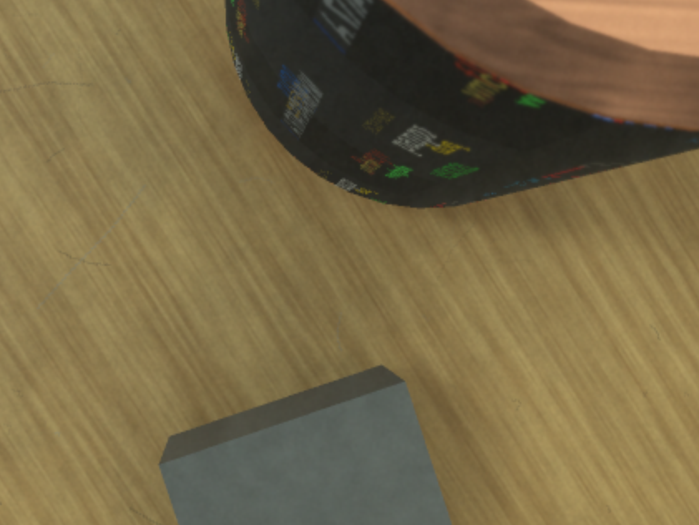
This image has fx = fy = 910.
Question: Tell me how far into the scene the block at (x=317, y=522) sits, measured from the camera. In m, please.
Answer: 0.147 m

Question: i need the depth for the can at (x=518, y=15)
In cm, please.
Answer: 6.3 cm

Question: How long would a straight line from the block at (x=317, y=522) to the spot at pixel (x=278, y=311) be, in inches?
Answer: 1.6 in

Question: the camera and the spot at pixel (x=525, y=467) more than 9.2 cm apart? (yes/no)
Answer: yes

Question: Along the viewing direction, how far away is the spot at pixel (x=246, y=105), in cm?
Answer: 16.9 cm

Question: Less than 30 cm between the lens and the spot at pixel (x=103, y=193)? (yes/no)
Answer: yes

